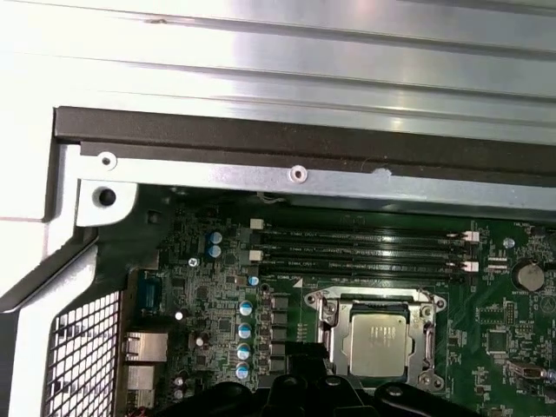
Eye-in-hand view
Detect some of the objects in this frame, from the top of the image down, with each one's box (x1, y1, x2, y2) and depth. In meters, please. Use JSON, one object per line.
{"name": "green motherboard", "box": [136, 198, 556, 417], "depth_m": 0.234}
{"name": "blue silver capacitor", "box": [208, 231, 223, 245], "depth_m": 0.228}
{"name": "blue silver capacitor", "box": [207, 245, 222, 258], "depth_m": 0.227}
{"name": "black RAM slot", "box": [267, 254, 464, 268], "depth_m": 0.235}
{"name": "black RAM slot", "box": [259, 259, 460, 274], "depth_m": 0.238}
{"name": "black RAM slot", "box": [261, 270, 467, 283], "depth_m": 0.236}
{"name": "silver CPU processor", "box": [304, 287, 447, 392], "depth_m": 0.233}
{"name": "blue silver capacitor", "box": [239, 301, 253, 316], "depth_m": 0.227}
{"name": "blue silver capacitor", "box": [238, 323, 251, 339], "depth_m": 0.226}
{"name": "blue silver capacitor", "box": [236, 343, 251, 361], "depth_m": 0.225}
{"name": "blue silver capacitor", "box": [235, 362, 249, 380], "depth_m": 0.226}

